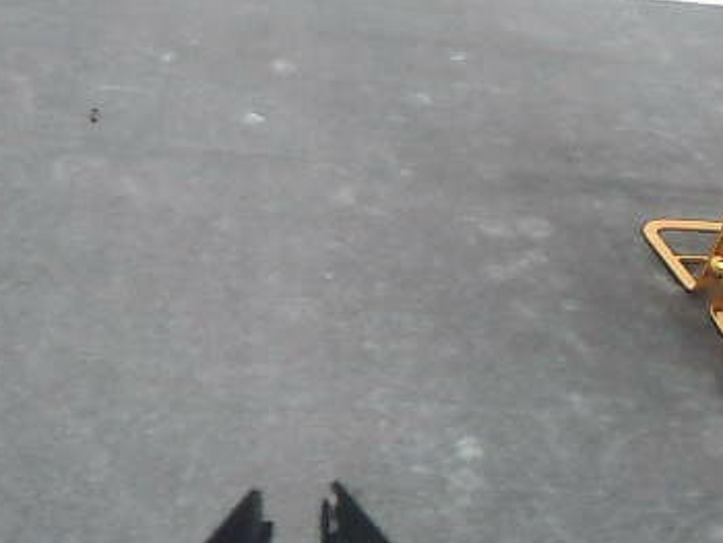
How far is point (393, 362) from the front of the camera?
0.327m

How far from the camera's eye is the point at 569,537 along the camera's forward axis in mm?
274

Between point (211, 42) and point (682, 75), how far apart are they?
0.298 meters

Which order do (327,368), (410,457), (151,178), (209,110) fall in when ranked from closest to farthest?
(410,457), (327,368), (151,178), (209,110)

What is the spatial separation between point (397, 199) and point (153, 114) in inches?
5.20

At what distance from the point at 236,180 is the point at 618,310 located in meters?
0.171

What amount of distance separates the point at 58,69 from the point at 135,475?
0.293m

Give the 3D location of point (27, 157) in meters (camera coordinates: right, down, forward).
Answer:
(-0.147, -0.050, 0.405)

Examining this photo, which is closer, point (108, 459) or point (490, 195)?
point (108, 459)

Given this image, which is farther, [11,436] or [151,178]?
[151,178]

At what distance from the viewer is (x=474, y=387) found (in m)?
0.323

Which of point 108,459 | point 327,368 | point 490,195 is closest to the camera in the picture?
point 108,459

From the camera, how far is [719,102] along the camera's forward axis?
0.586 m

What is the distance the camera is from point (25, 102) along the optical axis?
451 mm

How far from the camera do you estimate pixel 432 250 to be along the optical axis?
1.290 ft

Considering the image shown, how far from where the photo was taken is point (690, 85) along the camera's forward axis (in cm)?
60.0

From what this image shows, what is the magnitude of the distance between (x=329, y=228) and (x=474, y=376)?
0.334 ft

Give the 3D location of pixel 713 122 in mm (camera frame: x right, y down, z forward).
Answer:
(200, -85, 556)

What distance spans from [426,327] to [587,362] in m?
0.059

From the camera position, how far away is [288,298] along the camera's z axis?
35.0 cm

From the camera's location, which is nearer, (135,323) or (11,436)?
(11,436)

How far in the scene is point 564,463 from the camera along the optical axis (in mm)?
299

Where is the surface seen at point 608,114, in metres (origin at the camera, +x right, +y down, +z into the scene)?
(0.139, -0.089, 0.546)
